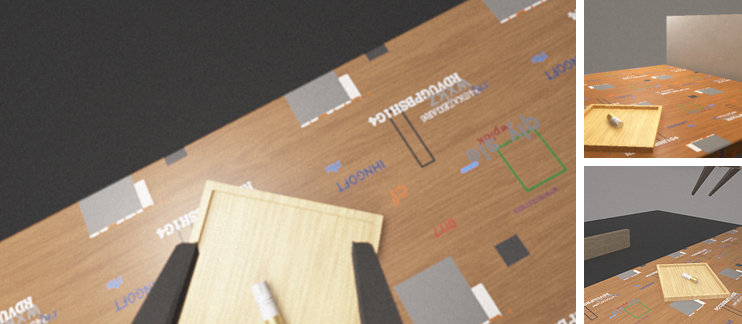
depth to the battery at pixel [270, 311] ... 319 mm
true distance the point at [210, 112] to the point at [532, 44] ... 1132 mm
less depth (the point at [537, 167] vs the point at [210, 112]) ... The point at [537, 167]
